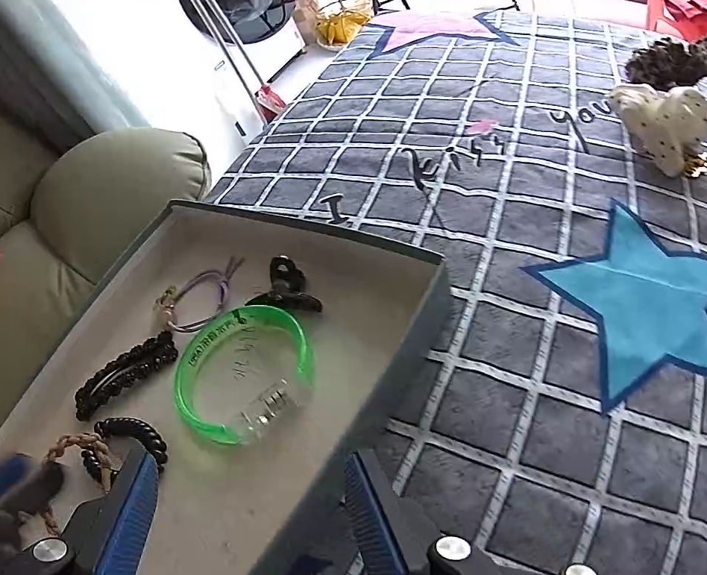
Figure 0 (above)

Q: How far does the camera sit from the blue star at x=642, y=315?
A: About 20 centimetres
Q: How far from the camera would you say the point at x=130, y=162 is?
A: About 56 centimetres
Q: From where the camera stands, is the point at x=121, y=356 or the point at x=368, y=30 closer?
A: The point at x=121, y=356
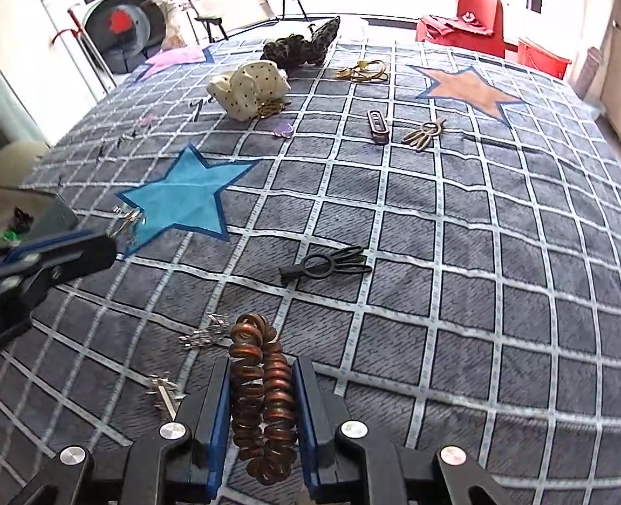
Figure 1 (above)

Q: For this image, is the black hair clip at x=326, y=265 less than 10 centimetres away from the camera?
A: No
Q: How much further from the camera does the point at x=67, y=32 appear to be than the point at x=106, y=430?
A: About 66 centimetres
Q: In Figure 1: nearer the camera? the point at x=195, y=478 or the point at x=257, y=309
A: The point at x=195, y=478
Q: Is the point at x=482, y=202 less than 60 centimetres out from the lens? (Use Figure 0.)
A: Yes
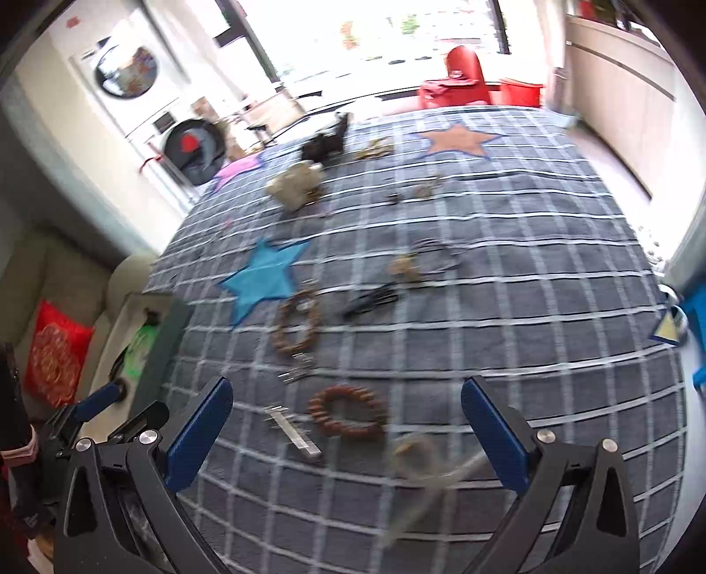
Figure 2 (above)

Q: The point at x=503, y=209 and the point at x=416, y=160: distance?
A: About 15 centimetres
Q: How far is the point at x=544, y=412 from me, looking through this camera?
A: About 14 centimetres
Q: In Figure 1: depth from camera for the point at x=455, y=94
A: About 32 centimetres
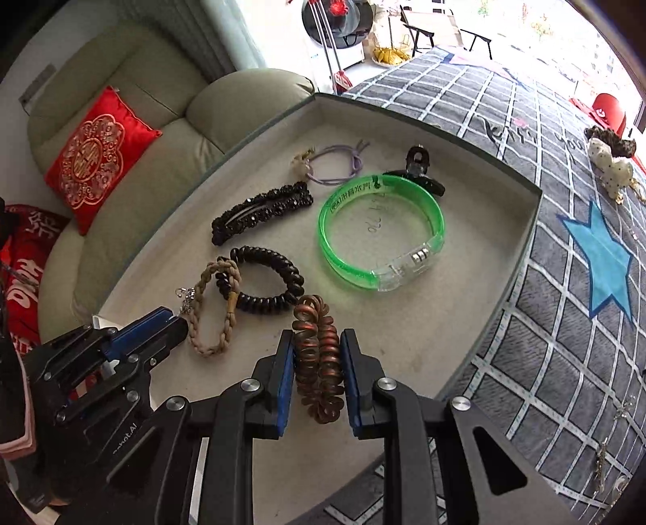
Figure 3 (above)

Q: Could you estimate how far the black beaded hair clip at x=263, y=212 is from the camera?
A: About 17 centimetres
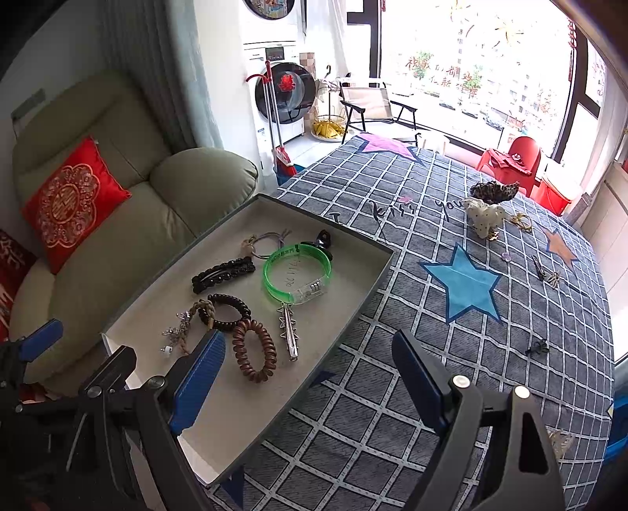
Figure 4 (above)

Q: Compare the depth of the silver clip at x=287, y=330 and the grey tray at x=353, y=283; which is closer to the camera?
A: The silver clip
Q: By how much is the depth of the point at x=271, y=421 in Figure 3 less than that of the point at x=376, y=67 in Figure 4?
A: 140 centimetres
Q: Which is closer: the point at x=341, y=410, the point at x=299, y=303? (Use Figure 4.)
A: The point at x=341, y=410
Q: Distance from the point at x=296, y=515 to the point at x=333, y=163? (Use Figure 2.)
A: About 45 centimetres
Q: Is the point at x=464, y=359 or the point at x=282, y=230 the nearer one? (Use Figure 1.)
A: The point at x=464, y=359
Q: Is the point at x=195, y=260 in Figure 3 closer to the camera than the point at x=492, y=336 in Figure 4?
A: Yes
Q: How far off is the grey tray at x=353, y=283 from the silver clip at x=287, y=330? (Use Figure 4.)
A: About 9 centimetres
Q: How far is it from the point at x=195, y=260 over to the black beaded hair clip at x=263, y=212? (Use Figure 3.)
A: About 7 centimetres
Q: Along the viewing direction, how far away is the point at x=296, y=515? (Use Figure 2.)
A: About 15 centimetres
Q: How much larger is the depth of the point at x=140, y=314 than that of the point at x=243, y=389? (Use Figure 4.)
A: About 4 centimetres
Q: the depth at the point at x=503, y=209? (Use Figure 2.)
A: About 23 centimetres
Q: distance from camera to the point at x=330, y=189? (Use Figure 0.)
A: About 32 centimetres
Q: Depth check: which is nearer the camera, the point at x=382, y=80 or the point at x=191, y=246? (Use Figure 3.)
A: The point at x=191, y=246
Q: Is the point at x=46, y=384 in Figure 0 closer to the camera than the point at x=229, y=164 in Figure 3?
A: No
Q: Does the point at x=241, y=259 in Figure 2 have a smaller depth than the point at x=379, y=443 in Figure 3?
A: No
